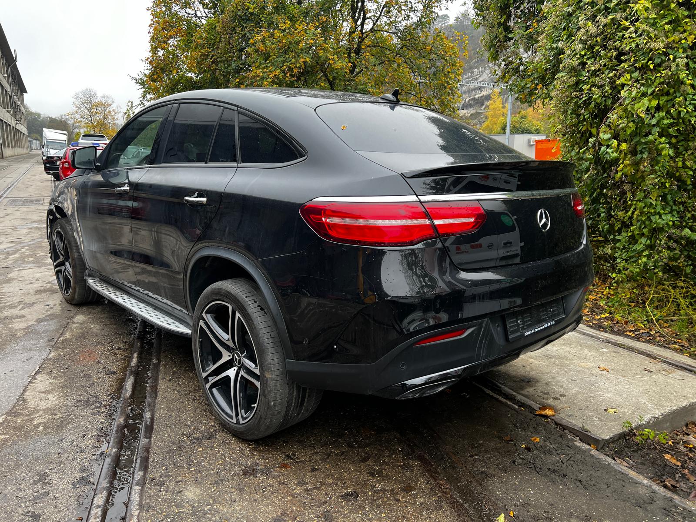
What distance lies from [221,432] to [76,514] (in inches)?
30.4

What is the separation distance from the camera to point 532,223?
2.31 metres

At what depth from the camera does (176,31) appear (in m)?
21.5

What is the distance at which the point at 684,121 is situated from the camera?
3998mm

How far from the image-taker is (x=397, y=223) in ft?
6.48

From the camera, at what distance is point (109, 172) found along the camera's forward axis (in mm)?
3885

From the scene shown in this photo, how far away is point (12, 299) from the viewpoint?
16.8 ft

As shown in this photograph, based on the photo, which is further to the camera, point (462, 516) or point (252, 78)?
point (252, 78)

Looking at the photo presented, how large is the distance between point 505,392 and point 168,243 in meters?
2.19

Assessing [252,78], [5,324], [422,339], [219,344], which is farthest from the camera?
[252,78]

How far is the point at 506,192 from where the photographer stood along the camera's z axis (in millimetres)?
2225

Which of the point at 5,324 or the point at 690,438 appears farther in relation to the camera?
the point at 5,324

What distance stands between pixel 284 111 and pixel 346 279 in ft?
3.44

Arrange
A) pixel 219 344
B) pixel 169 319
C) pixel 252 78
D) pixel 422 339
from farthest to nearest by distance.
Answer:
pixel 252 78 → pixel 169 319 → pixel 219 344 → pixel 422 339

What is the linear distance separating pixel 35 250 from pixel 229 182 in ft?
21.0

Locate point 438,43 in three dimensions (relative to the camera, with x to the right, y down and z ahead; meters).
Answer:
(2.89, -6.98, 16.67)

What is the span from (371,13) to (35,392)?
16.5 metres

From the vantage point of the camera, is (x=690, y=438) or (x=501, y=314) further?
(x=690, y=438)

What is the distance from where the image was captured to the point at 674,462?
253 centimetres

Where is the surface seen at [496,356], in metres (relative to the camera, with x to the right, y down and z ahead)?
(0.63, 0.41, 2.21)

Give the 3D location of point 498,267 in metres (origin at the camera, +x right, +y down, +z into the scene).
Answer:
(0.63, 0.03, 2.18)

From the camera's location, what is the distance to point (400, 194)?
202cm

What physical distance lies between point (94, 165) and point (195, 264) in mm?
1982
